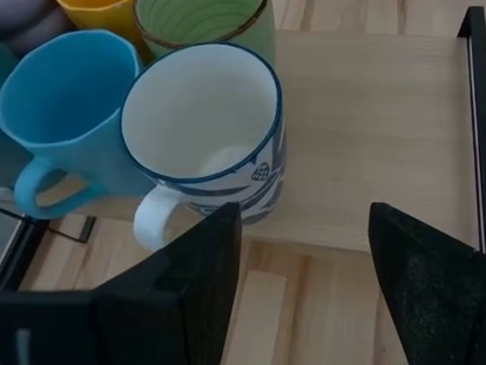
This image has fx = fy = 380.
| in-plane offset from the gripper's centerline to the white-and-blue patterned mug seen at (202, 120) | left by 0.054 m, up by 0.001 m |
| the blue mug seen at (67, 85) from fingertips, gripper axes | left by 0.150 m, up by 0.015 m, forward by 0.155 m |
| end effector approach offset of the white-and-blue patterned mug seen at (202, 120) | 0.116 m |
